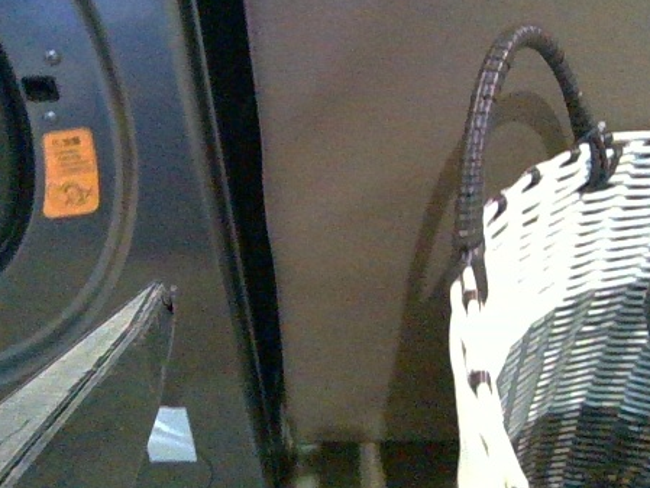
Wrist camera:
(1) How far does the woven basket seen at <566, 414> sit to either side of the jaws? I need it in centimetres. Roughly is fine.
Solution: Probably 15cm right.
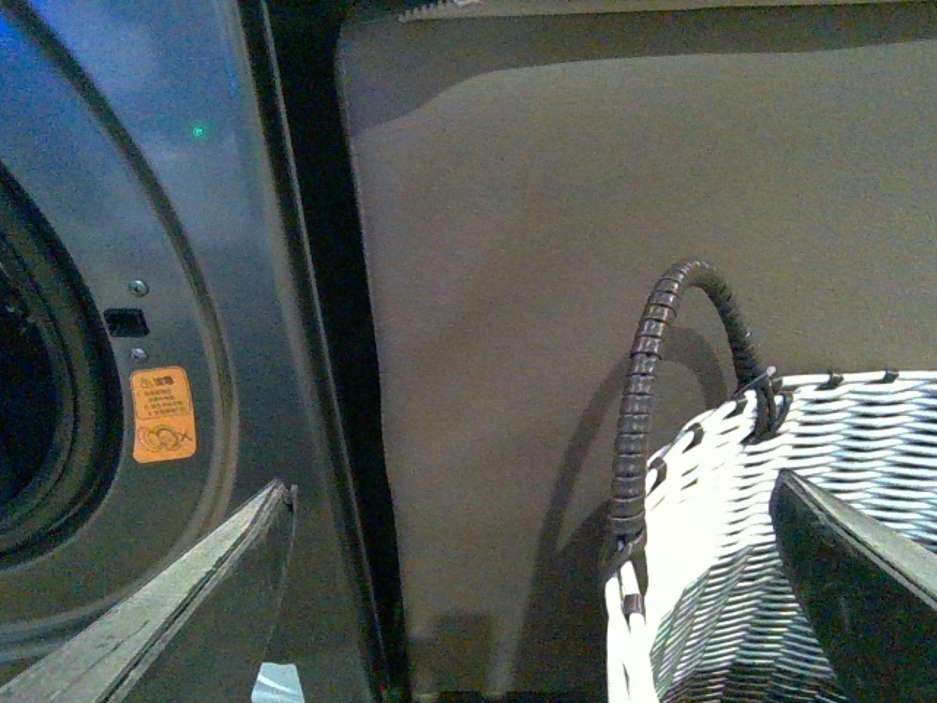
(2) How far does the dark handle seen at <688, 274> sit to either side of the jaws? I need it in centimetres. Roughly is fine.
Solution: Probably 8cm right.
